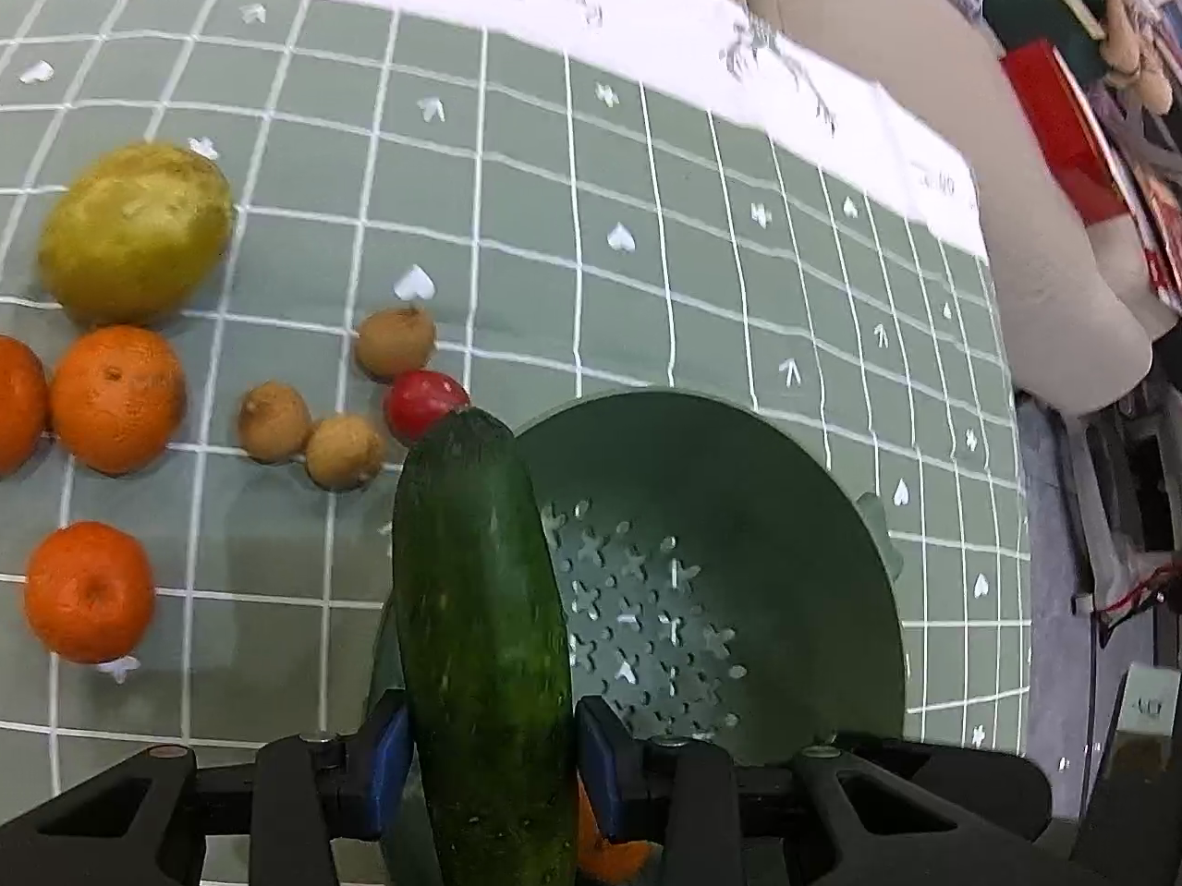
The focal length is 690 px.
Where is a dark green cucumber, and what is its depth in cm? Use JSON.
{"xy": [480, 632], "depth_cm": 12.7}
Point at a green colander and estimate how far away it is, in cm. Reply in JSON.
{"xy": [775, 521], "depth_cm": 24.2}
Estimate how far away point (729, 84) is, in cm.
35.5
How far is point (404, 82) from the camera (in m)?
0.269
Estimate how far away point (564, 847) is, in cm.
13.4
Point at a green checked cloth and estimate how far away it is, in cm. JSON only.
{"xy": [591, 161], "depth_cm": 30.0}
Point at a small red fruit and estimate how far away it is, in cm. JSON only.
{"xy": [424, 401], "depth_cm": 23.3}
